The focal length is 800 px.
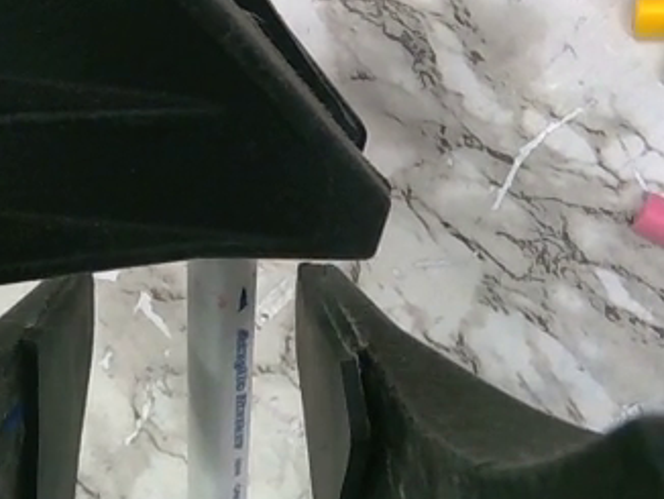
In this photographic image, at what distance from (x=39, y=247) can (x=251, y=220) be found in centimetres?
3.1

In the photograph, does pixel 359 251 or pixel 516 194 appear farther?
pixel 516 194

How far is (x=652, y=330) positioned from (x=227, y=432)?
5.58 inches

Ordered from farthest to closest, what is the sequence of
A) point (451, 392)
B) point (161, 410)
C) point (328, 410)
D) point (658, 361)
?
point (161, 410), point (658, 361), point (328, 410), point (451, 392)

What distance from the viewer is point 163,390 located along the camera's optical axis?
11.22 inches

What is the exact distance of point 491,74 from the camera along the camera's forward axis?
25.2 cm

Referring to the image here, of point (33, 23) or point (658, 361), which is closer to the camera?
point (33, 23)

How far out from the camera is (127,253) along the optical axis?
114 millimetres

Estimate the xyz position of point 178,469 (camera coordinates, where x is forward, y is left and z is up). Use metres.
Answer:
(0.285, 0.054, -0.077)

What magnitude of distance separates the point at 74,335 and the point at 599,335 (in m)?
0.17

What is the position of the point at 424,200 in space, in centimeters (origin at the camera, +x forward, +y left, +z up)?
(25.8, -2.9, 1.6)

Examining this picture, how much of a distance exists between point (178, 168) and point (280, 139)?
1.5 centimetres

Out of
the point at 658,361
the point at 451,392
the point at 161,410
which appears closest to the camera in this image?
the point at 451,392

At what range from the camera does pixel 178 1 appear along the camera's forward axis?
96 mm

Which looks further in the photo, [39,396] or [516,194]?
[516,194]

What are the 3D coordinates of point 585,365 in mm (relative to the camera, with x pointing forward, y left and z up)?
(248, -73, -33)

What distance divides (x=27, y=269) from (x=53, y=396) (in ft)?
0.06

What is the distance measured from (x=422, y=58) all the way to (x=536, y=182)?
5.2 cm

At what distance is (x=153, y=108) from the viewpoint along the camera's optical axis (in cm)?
10.4

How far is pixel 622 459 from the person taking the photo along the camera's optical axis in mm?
43

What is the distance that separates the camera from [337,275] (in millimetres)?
137

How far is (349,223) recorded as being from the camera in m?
0.13

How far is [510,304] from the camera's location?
25.3cm
